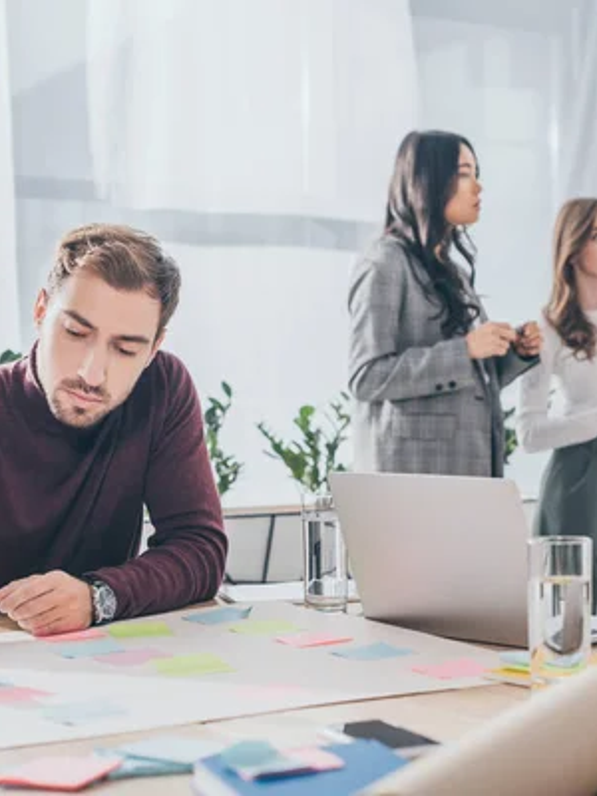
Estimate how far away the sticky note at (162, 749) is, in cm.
99.4
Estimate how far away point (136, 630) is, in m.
1.56
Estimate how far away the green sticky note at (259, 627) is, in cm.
156.8
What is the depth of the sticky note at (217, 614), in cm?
166.0
